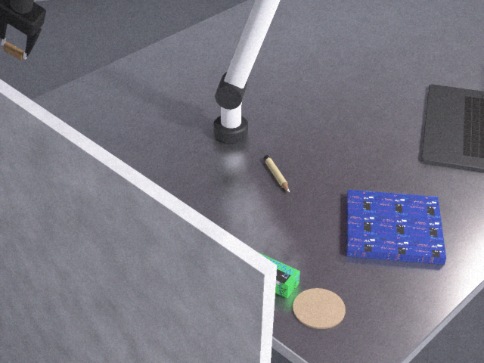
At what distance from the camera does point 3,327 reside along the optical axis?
1.664m

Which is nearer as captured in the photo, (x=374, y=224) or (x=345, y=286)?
(x=345, y=286)

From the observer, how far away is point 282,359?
2478 millimetres

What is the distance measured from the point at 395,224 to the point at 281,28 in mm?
918

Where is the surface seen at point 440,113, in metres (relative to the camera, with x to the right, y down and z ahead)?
(0.506, -0.175, 2.038)

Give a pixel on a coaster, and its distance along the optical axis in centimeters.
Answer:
(319, 308), 152.6 centimeters

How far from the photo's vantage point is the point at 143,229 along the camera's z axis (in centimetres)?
102.3

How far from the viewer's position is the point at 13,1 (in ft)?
5.726

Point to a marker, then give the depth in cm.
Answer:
[276, 172], 183.0 cm

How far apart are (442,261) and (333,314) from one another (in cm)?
27.2

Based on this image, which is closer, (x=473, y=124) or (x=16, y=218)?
(x=16, y=218)

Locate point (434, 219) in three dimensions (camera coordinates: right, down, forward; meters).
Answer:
(0.411, 0.082, 1.707)

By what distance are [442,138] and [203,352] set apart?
1095 mm

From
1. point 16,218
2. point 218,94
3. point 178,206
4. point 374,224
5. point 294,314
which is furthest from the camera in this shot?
point 218,94

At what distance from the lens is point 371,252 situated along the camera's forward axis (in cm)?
162.9

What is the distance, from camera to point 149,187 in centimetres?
98.2

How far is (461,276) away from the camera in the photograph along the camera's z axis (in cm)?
160.6

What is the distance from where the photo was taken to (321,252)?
65.07 inches

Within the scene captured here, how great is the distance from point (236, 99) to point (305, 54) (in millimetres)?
488
